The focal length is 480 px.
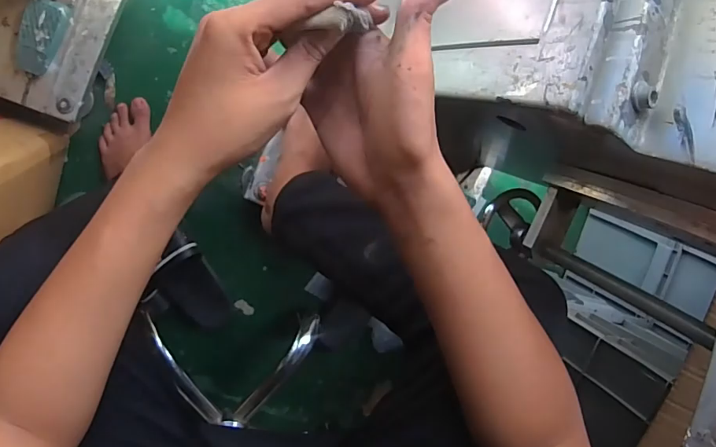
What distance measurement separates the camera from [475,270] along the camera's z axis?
292 millimetres

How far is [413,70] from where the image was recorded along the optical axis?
9.63 inches

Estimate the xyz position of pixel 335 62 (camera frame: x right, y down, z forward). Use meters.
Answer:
(-0.013, -0.100, 0.289)

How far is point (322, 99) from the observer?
0.305 m

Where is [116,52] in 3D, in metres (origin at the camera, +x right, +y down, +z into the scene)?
(-0.412, -0.295, 0.721)

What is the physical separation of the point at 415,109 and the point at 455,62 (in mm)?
198

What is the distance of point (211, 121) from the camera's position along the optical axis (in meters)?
0.246

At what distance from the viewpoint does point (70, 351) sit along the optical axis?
0.254 m

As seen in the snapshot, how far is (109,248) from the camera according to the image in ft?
0.828

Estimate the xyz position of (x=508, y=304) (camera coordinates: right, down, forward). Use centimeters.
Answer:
(9.8, 5.3, 30.1)

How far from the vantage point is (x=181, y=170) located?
25.2 cm

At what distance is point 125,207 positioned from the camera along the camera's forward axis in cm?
25.3

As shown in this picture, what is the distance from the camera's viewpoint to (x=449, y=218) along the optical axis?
0.282m
